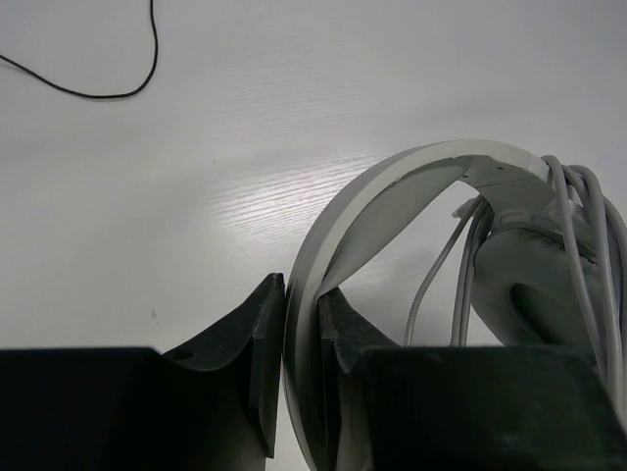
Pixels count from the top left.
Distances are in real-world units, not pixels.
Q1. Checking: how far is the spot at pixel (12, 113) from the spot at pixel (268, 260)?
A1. about 234 mm

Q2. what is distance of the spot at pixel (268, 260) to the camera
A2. about 315 mm

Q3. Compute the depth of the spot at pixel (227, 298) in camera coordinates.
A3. about 302 mm

